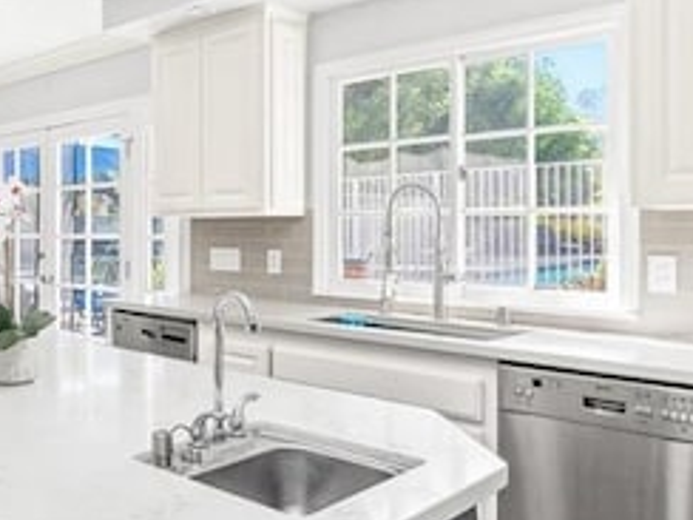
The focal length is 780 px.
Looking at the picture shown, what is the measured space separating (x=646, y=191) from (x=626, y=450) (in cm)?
79

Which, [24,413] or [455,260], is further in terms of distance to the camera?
[455,260]

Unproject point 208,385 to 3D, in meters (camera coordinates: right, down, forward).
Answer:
(-0.36, 0.31, 1.95)

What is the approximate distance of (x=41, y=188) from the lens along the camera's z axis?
215 inches

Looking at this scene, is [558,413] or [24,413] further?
[558,413]

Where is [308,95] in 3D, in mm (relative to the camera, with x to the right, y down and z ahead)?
(-221, -816, 3906)

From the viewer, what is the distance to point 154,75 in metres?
4.02

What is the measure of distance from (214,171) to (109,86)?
1.65m

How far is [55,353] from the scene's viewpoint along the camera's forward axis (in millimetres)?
2287

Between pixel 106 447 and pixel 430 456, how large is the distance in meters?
0.57

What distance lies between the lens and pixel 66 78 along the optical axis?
5.27 m

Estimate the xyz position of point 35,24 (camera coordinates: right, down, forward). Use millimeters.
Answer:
(-1856, -1417, 4340)

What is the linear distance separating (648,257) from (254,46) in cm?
185

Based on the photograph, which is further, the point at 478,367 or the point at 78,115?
the point at 78,115

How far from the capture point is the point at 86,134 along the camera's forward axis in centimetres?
519

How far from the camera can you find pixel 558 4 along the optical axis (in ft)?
10.5

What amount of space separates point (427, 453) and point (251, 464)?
1.03 feet

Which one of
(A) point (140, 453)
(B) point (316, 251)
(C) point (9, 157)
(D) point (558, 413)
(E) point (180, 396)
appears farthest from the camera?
(C) point (9, 157)

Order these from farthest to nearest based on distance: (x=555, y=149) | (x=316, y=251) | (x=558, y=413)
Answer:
(x=316, y=251)
(x=555, y=149)
(x=558, y=413)

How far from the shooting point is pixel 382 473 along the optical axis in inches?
56.8

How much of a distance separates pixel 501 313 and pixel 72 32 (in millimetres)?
3061

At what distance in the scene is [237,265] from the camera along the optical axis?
4252 mm

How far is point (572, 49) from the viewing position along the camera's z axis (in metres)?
3.25
